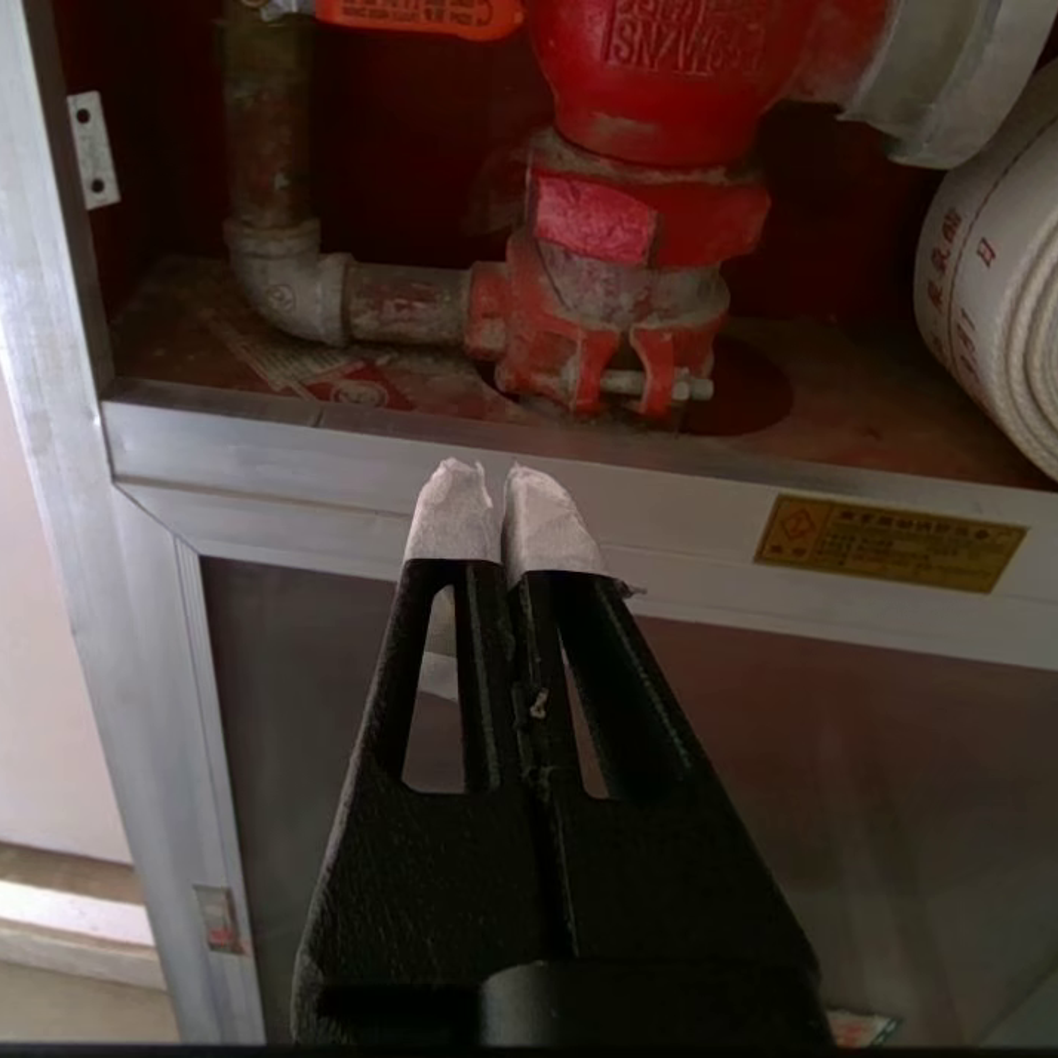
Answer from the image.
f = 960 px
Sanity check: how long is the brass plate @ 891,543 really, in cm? 9.4 centimeters
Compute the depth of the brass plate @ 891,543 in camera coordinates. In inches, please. 14.6 inches
